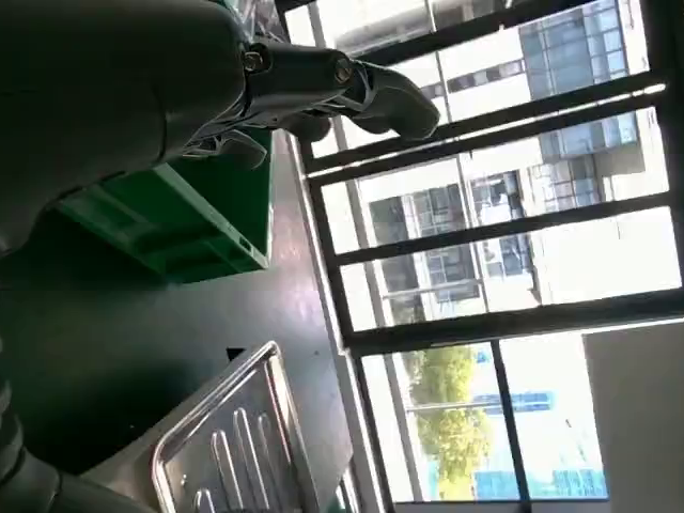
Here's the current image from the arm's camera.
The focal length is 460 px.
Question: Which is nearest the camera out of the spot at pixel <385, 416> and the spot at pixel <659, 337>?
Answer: the spot at pixel <659, 337>

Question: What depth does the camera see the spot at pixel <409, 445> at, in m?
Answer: 2.69 metres

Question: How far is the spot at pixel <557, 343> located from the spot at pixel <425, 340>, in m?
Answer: 0.67 metres

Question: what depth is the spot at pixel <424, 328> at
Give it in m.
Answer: 2.59 metres

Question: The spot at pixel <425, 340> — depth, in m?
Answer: 2.58 metres

